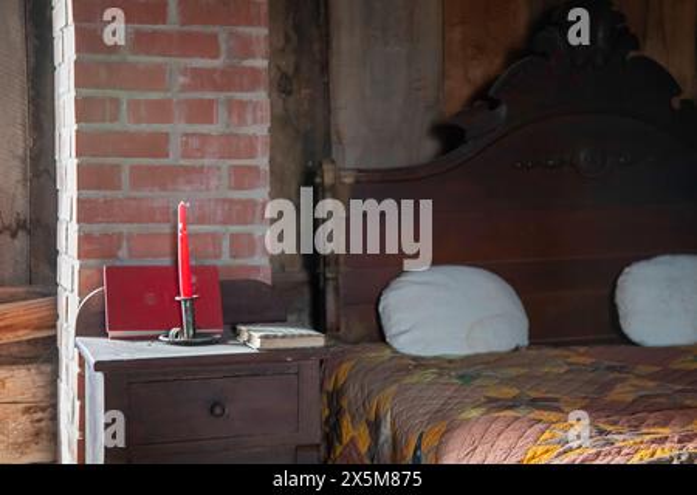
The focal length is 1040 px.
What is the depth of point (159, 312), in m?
2.236
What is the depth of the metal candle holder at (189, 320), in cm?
213.1
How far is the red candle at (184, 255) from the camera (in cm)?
210.4
